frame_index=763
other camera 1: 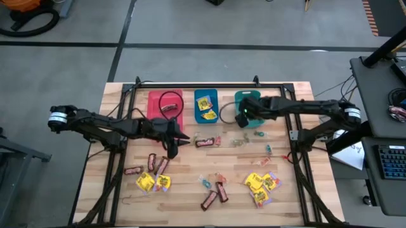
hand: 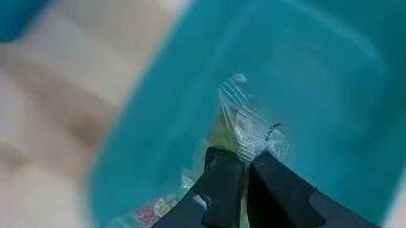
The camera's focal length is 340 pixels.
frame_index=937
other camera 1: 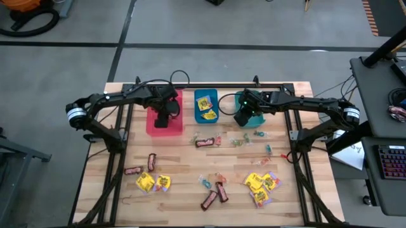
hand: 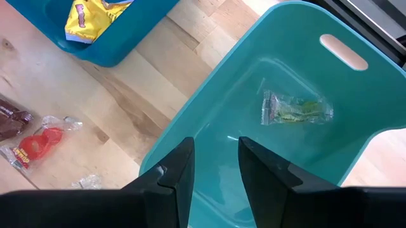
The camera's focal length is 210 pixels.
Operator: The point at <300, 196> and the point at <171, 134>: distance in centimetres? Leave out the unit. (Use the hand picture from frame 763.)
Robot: 15.1
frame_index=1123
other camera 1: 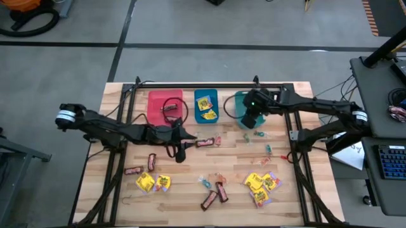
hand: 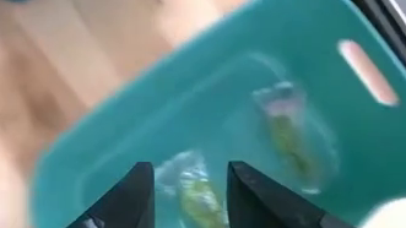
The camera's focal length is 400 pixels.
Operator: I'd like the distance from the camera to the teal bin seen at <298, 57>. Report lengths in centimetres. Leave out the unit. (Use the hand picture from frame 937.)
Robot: 21.2
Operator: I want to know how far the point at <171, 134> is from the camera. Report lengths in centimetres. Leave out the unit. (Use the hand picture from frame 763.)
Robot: 21.7
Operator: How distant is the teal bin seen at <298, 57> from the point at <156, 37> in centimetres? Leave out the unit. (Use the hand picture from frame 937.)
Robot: 15.5
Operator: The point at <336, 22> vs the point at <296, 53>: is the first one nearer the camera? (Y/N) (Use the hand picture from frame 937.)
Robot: Y
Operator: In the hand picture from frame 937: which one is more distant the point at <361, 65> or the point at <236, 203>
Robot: point at <236, 203>
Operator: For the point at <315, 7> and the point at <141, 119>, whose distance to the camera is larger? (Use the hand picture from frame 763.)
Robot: point at <315, 7>
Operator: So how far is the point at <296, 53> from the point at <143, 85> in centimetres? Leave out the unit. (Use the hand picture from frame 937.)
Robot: 16.4
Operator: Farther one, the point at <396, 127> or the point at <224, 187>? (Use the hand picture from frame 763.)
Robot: point at <396, 127>
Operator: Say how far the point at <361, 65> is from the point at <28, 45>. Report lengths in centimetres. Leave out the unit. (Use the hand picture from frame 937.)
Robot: 34.1
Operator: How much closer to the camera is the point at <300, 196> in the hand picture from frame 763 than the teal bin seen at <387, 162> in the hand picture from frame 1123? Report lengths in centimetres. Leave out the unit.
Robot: 18.8
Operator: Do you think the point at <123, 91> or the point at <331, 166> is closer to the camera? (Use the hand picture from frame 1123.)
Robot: point at <123, 91>
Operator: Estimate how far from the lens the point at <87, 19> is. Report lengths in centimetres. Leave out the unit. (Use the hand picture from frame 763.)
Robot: 23.0
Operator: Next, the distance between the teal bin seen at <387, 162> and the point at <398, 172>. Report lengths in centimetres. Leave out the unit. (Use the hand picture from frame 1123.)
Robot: 1.0
